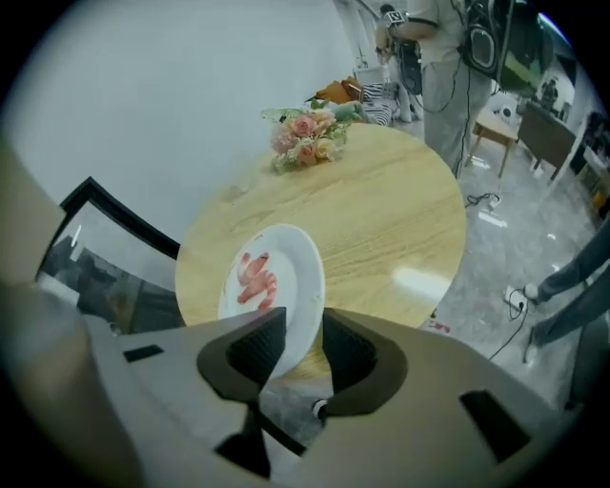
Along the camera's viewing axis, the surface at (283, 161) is 27.9 centimetres out.
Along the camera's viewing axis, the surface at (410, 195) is 15.5 centimetres out.
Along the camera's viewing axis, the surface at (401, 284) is 11.1 centimetres out.
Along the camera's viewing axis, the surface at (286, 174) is 27.7 centimetres out.
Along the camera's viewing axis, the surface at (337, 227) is 16.8 centimetres out.
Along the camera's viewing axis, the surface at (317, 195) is 21.0 centimetres out.
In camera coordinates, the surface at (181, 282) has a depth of 22.3 centimetres.
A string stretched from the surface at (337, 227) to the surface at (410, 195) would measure 10.4 centimetres.
